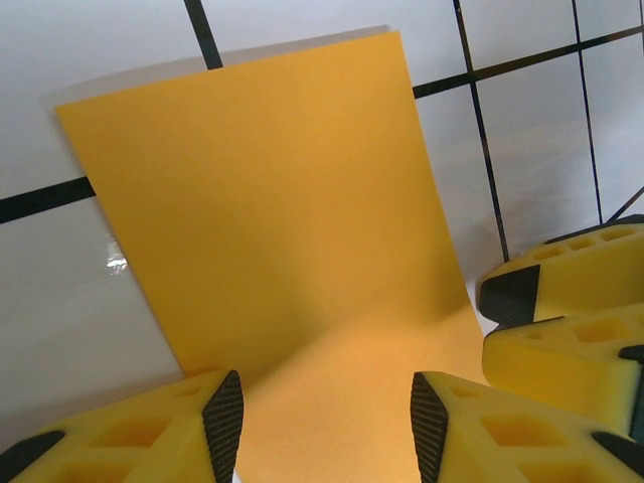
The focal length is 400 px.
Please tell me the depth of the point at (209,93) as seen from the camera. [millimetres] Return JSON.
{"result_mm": 90}
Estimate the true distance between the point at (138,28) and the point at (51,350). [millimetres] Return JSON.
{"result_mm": 66}
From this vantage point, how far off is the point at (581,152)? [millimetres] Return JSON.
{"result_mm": 206}
